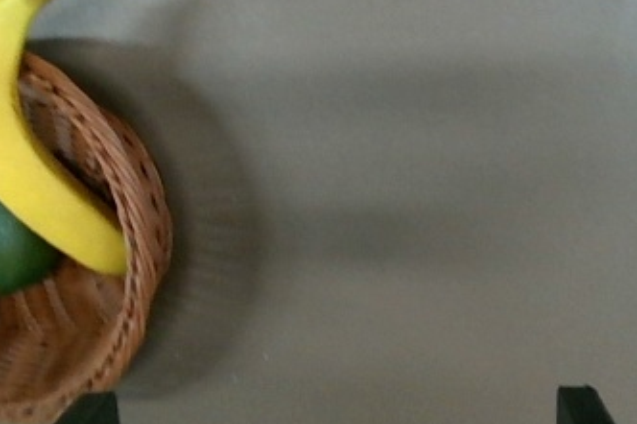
The horizontal and vertical correction to target the yellow banana located at (x=31, y=183) is nineteen centimetres left and zero centimetres up.
To bring the tool in line with the oval wicker basket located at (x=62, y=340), nudge it left.
